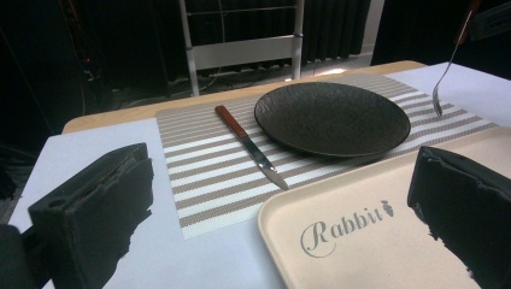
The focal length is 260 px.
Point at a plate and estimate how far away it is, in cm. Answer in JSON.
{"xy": [333, 119], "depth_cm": 37.7}
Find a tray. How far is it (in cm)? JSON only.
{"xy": [348, 240], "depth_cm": 22.1}
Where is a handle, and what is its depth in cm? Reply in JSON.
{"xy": [222, 112], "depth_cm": 40.1}
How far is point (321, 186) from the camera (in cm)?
26.4
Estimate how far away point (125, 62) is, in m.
1.670
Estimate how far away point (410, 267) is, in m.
0.200
